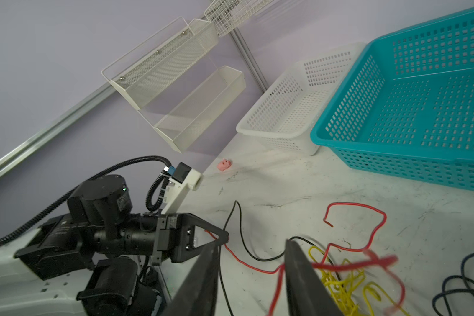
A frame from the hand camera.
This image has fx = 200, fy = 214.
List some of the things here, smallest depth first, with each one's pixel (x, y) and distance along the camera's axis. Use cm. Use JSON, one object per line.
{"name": "white plastic basket", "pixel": [144, 72], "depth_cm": 63.3}
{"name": "small pink object", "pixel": [224, 165], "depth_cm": 66.6}
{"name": "white plastic basket", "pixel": [285, 116], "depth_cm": 67.7}
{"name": "white plastic basket", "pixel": [183, 125], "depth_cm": 71.1}

